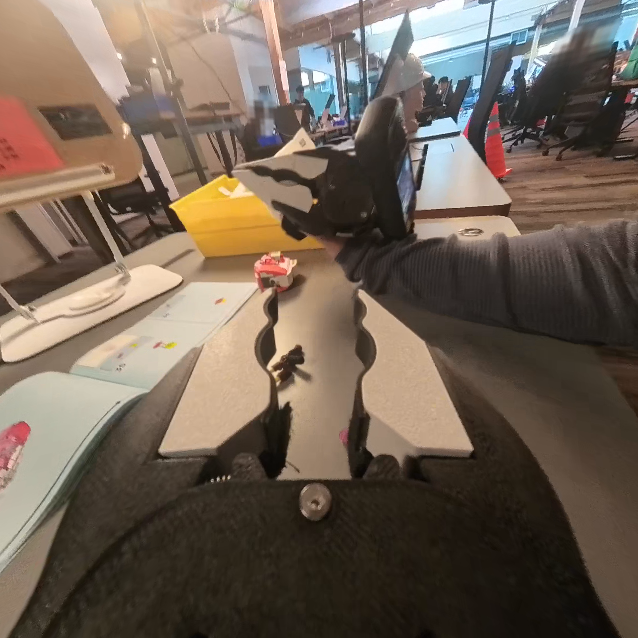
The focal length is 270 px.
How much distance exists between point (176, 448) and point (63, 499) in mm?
190

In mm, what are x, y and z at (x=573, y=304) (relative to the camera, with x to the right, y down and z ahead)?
(197, -11, 207)

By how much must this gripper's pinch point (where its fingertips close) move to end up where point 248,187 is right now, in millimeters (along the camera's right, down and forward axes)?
(-74, -122, 128)

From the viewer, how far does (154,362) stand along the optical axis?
0.861 feet

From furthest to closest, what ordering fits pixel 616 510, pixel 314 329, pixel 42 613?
pixel 314 329 → pixel 616 510 → pixel 42 613

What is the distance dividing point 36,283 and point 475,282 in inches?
152.26

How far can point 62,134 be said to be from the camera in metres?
0.347

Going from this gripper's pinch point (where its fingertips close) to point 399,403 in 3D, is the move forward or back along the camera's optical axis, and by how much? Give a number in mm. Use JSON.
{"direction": "back", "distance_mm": 78}

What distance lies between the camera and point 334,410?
19.6cm

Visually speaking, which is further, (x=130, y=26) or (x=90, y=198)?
(x=130, y=26)

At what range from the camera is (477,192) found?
0.553 m

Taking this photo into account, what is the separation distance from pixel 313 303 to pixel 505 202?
0.417 meters

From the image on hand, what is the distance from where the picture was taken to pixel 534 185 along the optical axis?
2.715 meters

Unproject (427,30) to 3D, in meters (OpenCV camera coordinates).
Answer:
(1.946, -5.167, 4.787)

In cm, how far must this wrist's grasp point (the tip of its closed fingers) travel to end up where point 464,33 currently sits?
719.6

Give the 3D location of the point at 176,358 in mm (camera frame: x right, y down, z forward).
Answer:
(-141, 39, 265)

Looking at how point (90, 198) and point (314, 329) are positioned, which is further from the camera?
point (90, 198)

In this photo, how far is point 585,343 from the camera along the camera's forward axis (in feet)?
0.699

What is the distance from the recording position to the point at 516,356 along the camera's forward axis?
0.692 feet

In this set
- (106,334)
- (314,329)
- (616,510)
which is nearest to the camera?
(616,510)

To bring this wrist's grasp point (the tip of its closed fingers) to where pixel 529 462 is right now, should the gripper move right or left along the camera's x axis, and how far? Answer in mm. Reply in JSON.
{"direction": "right", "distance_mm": 48}

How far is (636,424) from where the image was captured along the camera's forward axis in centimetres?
15.8

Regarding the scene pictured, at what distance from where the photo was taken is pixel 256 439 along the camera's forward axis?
0.068 metres

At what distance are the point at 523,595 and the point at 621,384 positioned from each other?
3.868 ft

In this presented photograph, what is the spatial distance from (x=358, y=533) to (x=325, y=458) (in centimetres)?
13.3

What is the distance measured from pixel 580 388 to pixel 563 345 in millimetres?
44

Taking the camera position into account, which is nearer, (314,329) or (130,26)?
(314,329)
